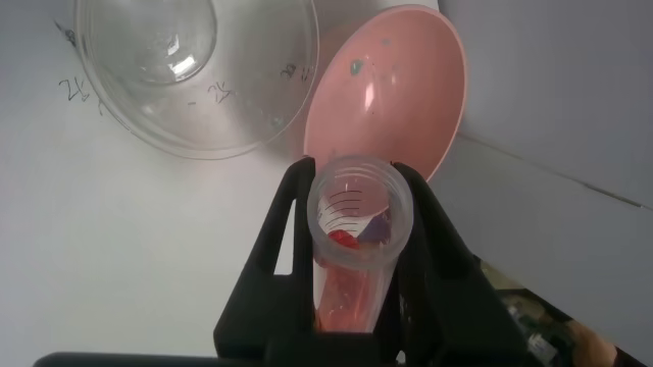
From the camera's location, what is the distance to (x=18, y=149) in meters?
0.174

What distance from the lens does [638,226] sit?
315 mm

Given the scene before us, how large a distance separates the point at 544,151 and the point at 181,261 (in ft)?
1.193

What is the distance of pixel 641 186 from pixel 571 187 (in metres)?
0.061

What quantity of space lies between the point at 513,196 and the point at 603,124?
0.588 ft

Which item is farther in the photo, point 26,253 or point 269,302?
point 26,253

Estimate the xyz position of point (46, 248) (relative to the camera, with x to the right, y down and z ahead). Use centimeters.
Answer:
(-17.2, 3.8, 20.3)

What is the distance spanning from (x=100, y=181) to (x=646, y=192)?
16.81 inches

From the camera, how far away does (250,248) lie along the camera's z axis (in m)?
0.300

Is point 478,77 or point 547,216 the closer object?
point 478,77

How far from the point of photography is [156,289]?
10.32 inches

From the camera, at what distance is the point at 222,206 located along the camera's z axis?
0.264 m

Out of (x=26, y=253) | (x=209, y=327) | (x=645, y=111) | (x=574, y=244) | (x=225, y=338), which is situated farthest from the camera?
(x=574, y=244)

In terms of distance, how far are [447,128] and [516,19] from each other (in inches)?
3.88

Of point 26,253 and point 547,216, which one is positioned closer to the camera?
point 26,253

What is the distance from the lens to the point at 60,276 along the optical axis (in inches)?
8.50

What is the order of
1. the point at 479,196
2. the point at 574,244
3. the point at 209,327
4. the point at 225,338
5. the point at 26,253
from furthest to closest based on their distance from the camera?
the point at 479,196 > the point at 574,244 > the point at 209,327 > the point at 26,253 > the point at 225,338

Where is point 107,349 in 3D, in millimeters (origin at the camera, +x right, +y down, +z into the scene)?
(-173, 129, 261)

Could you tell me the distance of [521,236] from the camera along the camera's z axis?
487 millimetres

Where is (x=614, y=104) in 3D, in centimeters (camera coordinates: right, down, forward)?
(22.1, -6.3, 25.0)

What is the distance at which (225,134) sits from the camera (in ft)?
0.782

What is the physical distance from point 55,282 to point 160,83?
5.86 inches

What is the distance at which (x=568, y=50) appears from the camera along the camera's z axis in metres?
0.246
